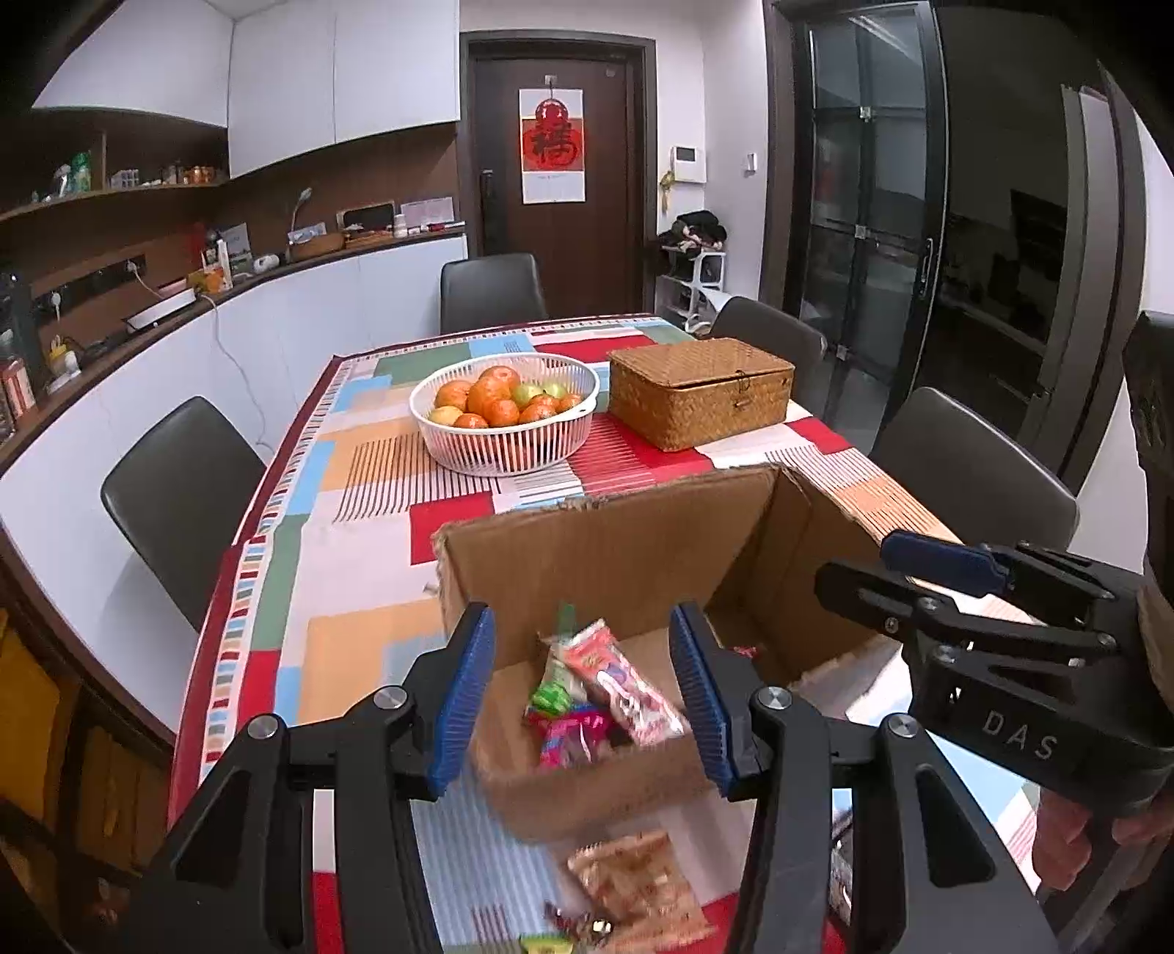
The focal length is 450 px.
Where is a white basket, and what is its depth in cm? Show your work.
Position in the image: (523, 448)
Endpoints: (419, 429), (596, 399)
Apparent size = sqrt((596 - 419)**2 + (429 - 399)**2) = 180 px
True size ~ 21.8 cm
Depth = focal length * true size / apparent size = 450 * 21.8 / 180 = 54.5 cm
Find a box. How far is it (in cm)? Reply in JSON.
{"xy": [682, 395], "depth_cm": 53.9}
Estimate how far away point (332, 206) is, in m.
1.511
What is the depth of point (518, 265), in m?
1.545
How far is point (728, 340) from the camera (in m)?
0.699
